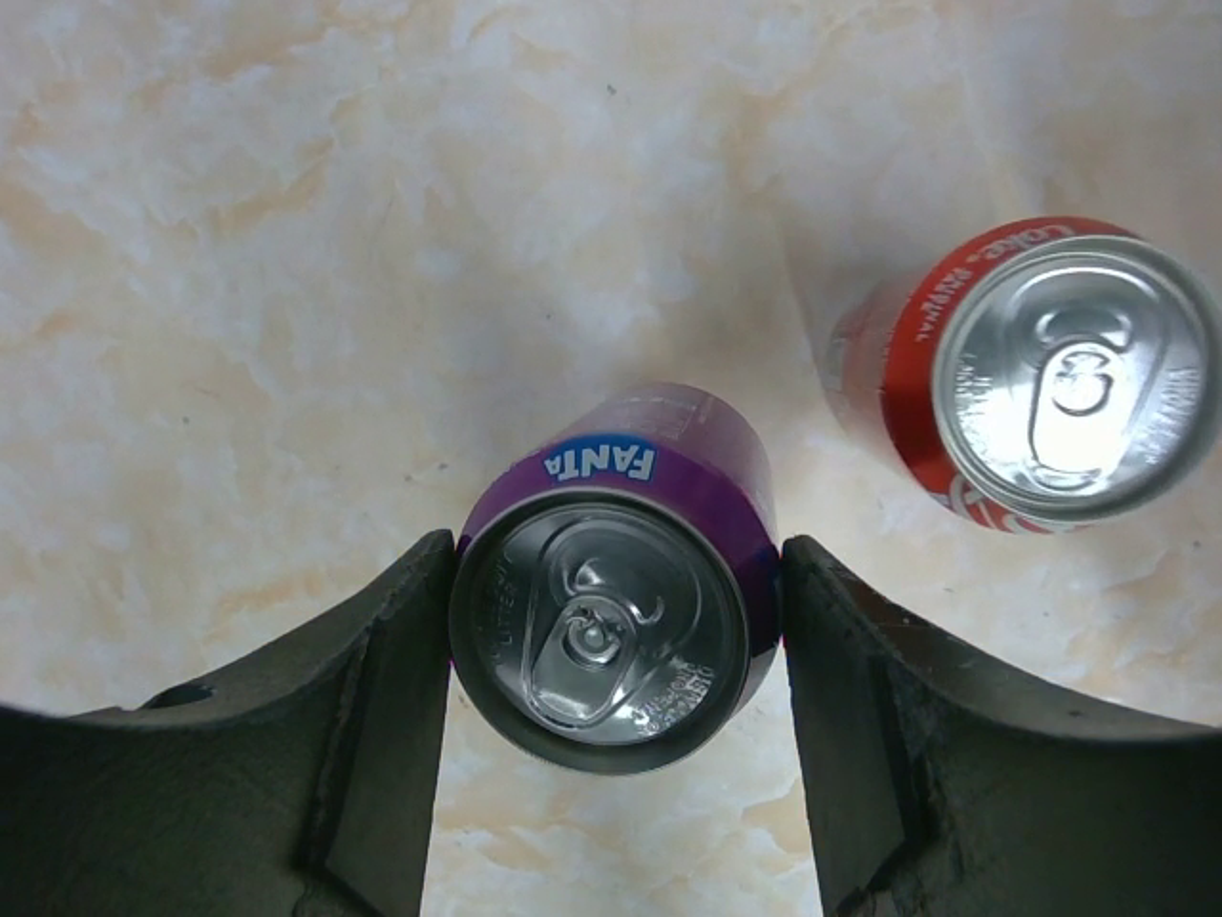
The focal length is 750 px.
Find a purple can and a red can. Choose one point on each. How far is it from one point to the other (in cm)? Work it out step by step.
Purple can: at (617, 606), depth ≈ 13.2 cm
Red can: at (1033, 373), depth ≈ 13.8 cm
Gap across the image ≈ 8.8 cm
Depth gap = 13.8 - 13.2 = 0.6 cm
Distance = sqrt(gap across the image^2 + depth gap^2) = sqrt(8.8^2 + 0.6^2) = 8.8 cm
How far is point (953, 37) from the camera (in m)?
0.23
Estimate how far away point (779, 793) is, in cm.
27.6
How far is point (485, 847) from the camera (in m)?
0.30
